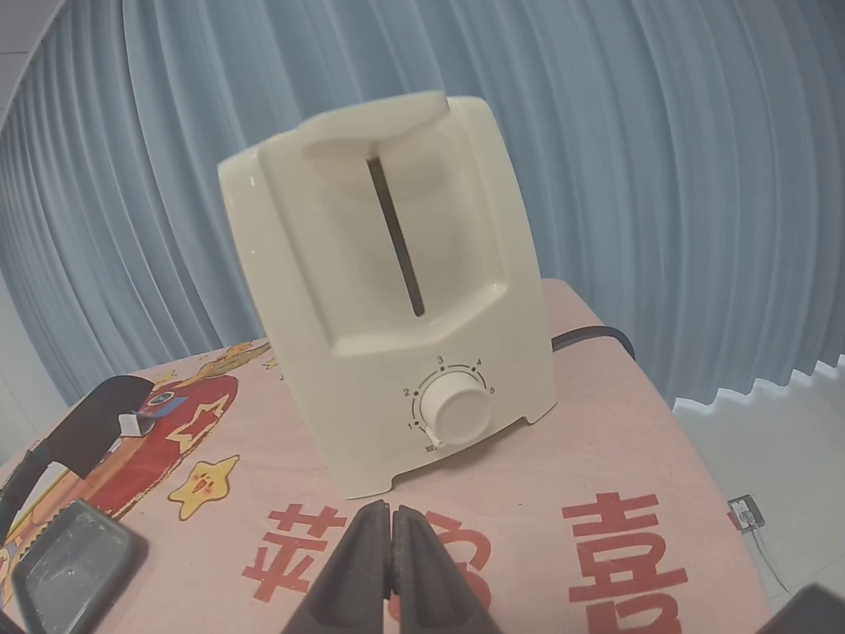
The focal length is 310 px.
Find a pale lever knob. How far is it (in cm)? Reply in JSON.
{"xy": [455, 409], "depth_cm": 12.2}
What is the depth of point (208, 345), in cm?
117.5
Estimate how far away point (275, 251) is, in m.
0.10
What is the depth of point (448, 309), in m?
0.12
